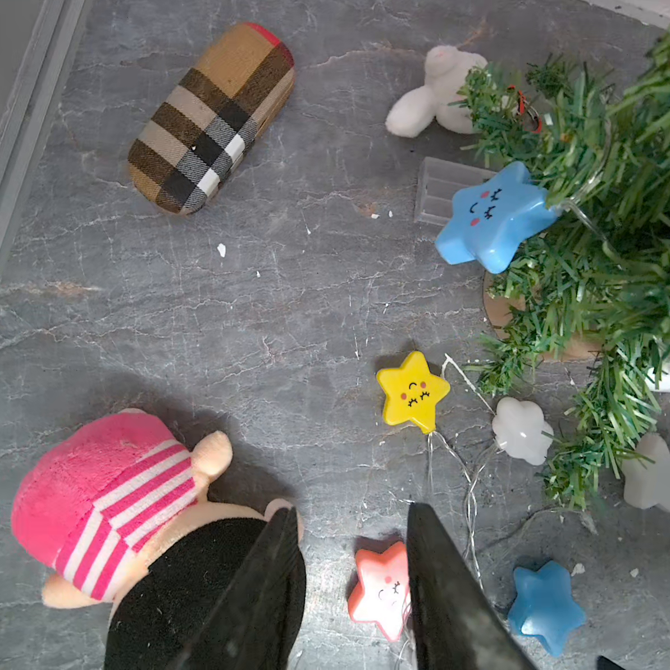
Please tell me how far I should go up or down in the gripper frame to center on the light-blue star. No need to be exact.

Up by 5 cm.

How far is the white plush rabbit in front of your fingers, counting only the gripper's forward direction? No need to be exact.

30 cm.

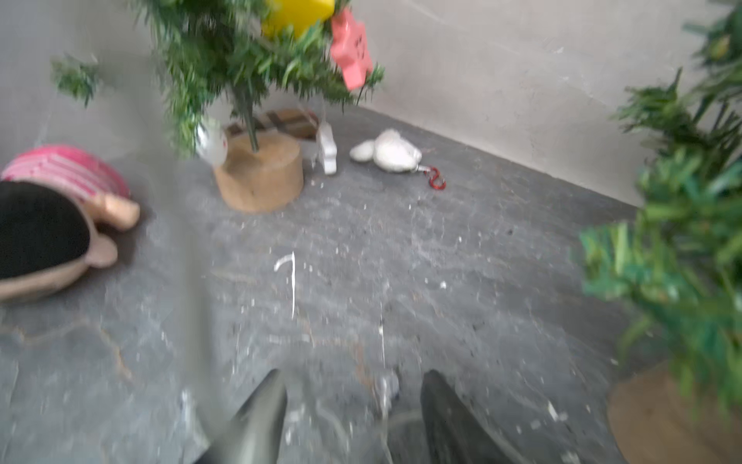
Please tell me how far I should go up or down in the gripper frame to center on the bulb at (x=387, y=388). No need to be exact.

Down by 9 cm.

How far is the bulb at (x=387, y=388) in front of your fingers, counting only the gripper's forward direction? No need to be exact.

6 cm.

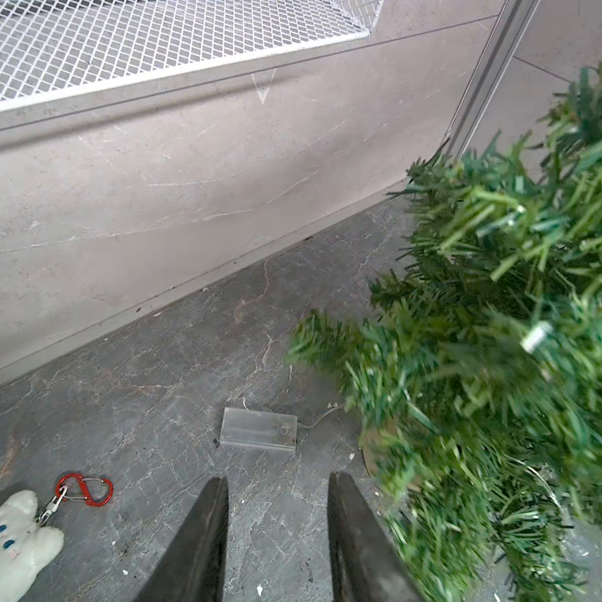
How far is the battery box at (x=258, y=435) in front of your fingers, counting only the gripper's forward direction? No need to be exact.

21 cm.

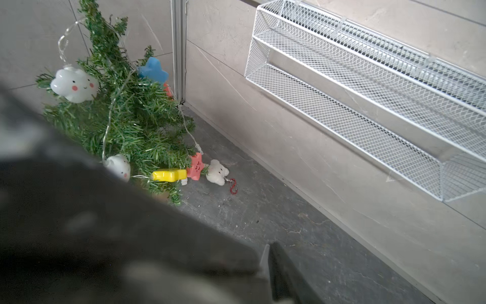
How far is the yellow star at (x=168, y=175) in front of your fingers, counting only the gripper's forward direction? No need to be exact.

18 cm.

